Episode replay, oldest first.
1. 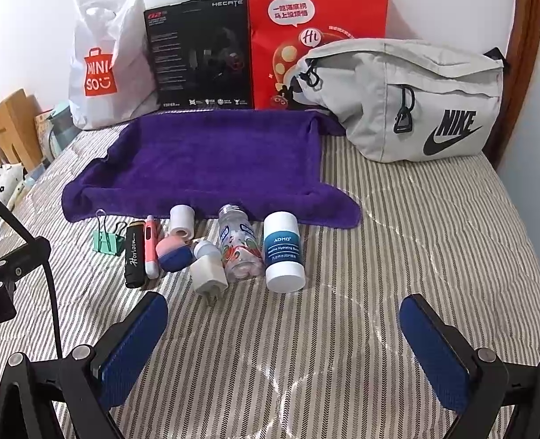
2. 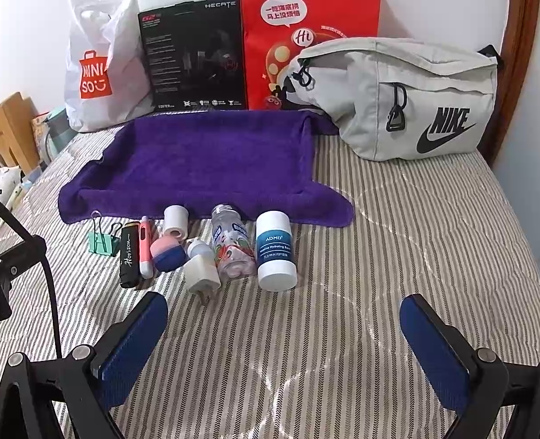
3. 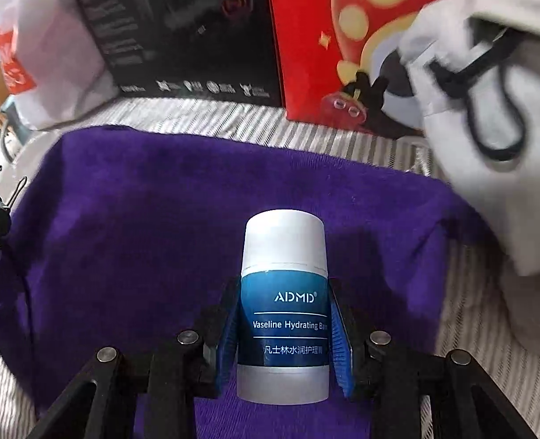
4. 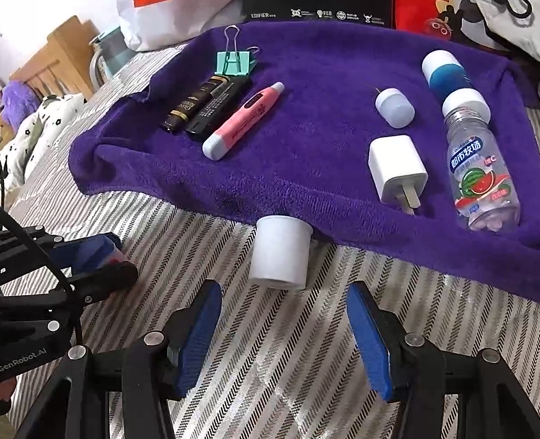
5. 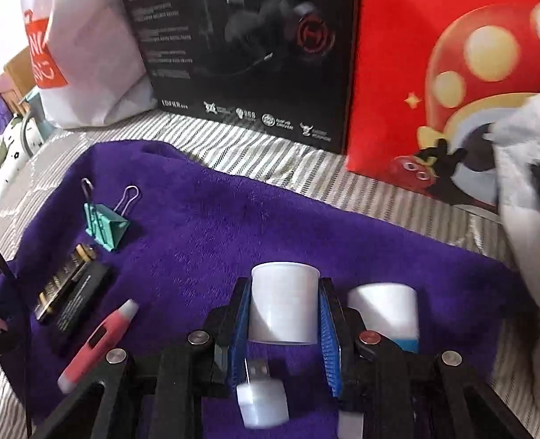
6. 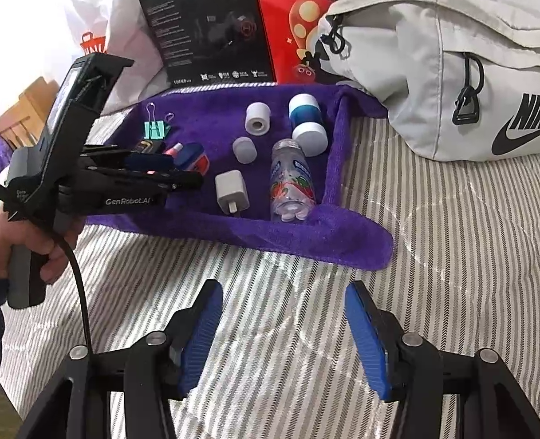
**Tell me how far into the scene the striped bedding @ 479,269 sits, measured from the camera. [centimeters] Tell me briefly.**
The depth is 18 cm.

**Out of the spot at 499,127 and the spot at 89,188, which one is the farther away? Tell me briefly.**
The spot at 499,127 lies farther out.

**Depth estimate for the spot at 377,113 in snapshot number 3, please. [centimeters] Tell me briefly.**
Looks like 16 cm.

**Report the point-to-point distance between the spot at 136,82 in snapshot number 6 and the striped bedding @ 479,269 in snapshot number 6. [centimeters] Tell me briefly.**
It's about 57 cm.

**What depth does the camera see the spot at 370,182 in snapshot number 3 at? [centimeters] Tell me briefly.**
Roughly 13 cm from the viewpoint.

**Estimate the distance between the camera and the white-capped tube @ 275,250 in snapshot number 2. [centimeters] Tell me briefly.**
Approximately 25 cm.

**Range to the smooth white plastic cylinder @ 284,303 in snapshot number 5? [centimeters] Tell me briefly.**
I'd estimate 10 cm.

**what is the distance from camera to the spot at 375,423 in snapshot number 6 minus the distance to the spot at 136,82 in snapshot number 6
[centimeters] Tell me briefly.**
I'd say -28 cm.

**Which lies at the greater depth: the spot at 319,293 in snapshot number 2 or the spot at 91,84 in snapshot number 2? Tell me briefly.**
Farther: the spot at 91,84 in snapshot number 2

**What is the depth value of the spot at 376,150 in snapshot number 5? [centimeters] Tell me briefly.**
17 cm, roughly.

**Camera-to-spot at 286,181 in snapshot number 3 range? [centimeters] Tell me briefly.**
15 cm from the camera.

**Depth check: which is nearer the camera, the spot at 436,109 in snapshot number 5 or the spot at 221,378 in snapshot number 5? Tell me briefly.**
The spot at 221,378 in snapshot number 5 is closest.

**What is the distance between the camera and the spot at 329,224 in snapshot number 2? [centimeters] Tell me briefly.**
30 cm.

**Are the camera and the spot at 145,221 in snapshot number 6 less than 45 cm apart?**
yes

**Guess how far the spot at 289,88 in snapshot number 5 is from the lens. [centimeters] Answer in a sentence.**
The camera is 18 cm from the spot at 289,88 in snapshot number 5.

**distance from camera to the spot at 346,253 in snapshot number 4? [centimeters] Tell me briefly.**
14 cm, roughly.

